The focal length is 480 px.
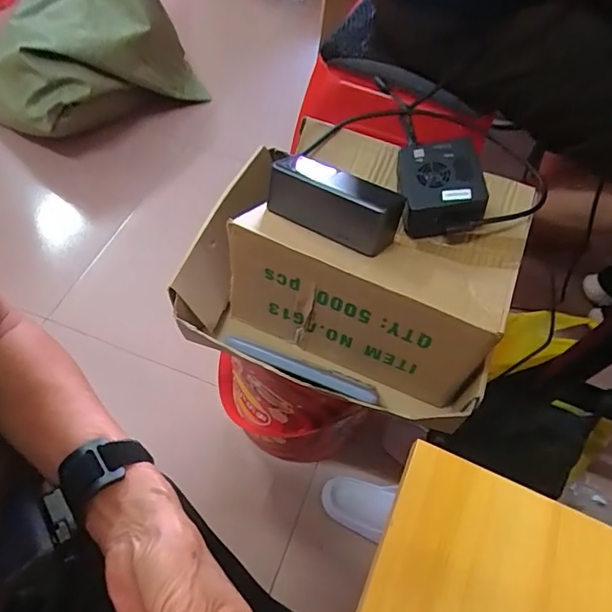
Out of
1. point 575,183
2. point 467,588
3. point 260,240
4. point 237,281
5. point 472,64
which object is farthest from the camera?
point 575,183

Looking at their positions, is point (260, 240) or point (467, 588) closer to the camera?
point (467, 588)

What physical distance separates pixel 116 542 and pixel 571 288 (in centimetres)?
106.2

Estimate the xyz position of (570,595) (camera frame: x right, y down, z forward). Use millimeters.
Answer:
(168, 184, 301)

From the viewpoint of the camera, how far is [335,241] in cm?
47.2

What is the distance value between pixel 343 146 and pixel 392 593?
1.412 ft

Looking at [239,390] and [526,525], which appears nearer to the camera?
[526,525]

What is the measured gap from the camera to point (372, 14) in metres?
0.637

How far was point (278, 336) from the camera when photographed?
0.555 metres

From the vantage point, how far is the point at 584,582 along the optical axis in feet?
1.005

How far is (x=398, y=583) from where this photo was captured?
0.302 meters

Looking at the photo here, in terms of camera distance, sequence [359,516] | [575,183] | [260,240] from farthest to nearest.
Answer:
[359,516], [575,183], [260,240]

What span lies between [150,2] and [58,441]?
116.9cm

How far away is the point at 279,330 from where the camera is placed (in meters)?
0.545

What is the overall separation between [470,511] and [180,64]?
125.3cm

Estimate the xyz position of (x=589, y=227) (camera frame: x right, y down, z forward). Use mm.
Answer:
(391, -106, 692)

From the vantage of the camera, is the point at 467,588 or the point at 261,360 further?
the point at 261,360

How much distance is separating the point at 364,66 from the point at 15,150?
952 mm

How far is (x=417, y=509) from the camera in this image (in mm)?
319

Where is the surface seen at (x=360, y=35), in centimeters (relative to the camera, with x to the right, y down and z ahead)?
(7.0, -35.0, 65.9)

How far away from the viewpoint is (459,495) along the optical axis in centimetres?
32.1

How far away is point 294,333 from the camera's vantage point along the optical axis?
537 millimetres

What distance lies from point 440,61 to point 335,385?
0.469 metres
